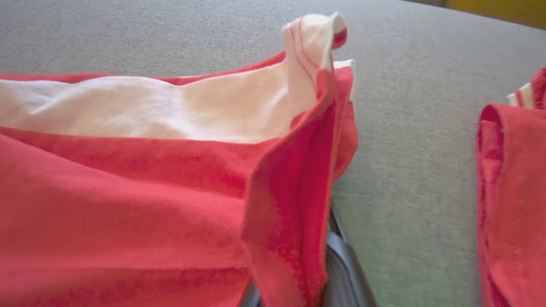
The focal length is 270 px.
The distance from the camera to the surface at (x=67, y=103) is 12.6 cm.
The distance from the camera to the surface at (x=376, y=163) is 13.8 cm.
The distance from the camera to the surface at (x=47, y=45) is 18.7 cm.
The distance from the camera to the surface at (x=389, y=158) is 14.0 cm.
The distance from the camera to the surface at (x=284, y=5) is 21.3 cm.
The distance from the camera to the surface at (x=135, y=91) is 13.1 cm.
